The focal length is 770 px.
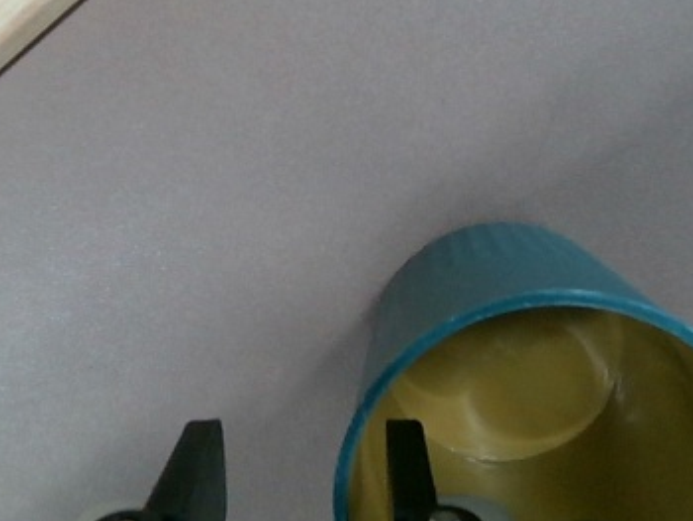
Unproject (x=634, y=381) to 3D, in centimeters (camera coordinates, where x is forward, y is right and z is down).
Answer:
(22.0, 8.1, 3.4)

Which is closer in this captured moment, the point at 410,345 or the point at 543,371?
the point at 410,345

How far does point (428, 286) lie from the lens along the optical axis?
0.17 m

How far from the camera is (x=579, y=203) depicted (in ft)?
0.73

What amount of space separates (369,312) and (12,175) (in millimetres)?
118

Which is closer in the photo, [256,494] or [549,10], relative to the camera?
[549,10]

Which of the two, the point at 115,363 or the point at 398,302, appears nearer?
the point at 398,302

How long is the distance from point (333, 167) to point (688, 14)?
0.11 meters

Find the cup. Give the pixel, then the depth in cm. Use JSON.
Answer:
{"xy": [587, 359], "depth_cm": 23.0}

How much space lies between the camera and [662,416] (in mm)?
201

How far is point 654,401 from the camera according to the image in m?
0.21

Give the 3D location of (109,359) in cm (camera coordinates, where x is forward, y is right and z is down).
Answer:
(24.6, -7.5, 3.1)

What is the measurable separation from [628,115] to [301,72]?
96 mm

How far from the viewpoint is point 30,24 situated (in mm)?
216

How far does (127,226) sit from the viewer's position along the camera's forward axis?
237 millimetres

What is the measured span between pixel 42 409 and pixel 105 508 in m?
0.04

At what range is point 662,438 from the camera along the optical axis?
0.645 ft

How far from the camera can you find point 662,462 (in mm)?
192
